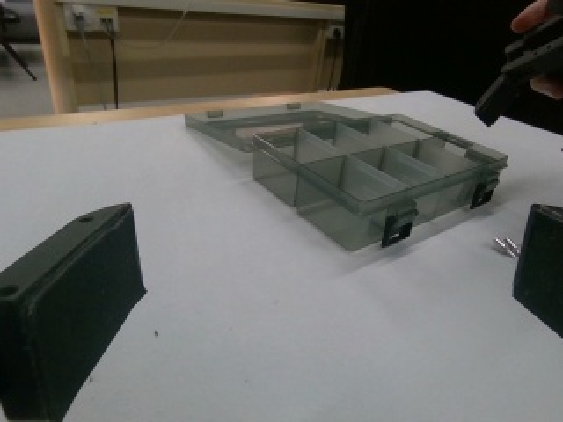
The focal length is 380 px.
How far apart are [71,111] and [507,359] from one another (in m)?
1.68

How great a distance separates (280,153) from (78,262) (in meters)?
0.24

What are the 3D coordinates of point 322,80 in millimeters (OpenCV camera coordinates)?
(229, -723, 2103)

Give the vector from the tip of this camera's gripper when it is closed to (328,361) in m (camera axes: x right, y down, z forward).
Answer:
(0.012, 0.073, 0.077)

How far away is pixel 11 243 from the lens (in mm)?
237

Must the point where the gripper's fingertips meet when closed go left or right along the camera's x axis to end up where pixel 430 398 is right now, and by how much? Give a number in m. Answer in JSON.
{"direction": "right", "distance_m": 0.059}

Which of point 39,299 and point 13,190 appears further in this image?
point 13,190

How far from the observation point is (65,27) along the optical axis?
133.7 cm

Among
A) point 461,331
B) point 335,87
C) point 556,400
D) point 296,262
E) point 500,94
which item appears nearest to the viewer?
point 556,400

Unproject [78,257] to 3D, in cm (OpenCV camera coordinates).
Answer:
(-3.7, 0.8, 6.9)

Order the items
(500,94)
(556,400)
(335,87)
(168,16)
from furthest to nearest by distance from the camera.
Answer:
(335,87), (168,16), (500,94), (556,400)

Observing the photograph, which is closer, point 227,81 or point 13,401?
point 13,401

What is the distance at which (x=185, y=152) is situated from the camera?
376 mm

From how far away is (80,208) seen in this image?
27.8 cm

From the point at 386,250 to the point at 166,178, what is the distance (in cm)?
19.0

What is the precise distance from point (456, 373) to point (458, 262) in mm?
99

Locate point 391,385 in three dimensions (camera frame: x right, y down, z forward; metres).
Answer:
(0.053, 0.084, 0.181)

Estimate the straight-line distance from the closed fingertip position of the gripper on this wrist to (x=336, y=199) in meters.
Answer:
0.14

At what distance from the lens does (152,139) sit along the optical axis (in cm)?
39.2

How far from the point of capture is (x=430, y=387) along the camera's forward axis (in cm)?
18.2

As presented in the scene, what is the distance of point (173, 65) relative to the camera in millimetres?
1616

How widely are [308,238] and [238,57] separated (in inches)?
65.75

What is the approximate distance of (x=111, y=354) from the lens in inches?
7.07

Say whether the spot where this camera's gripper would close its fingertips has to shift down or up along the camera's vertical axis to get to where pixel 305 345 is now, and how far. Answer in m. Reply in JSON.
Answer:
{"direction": "down", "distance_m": 0.067}

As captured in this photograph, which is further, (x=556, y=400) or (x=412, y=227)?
(x=412, y=227)

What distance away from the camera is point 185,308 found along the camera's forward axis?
0.21 m

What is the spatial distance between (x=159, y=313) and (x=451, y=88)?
1.22 meters
